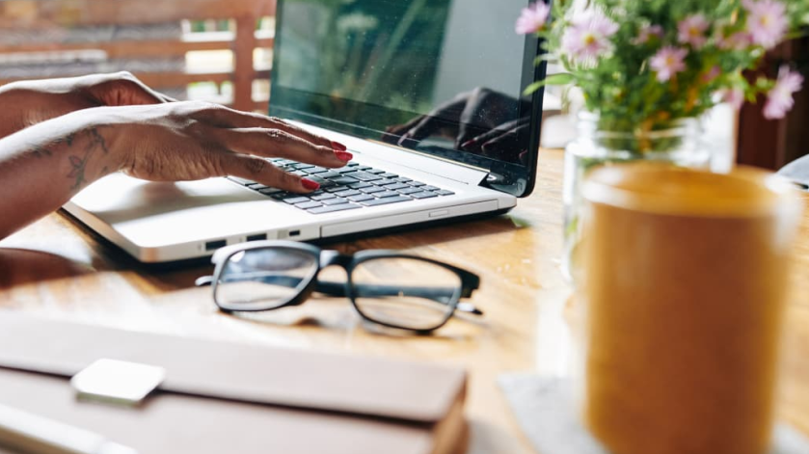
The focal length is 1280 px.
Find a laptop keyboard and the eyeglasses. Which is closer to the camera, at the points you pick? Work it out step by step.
Laptop keyboard: at (346, 187), depth ≈ 82.2 cm
Eyeglasses: at (360, 283), depth ≈ 63.7 cm
Comparison: 63.7 < 82.2
Closer to the camera: eyeglasses
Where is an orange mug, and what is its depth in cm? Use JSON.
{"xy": [683, 313], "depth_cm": 44.5}
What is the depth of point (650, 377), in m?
0.452
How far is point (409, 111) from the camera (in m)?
0.905
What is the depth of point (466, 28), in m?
0.834
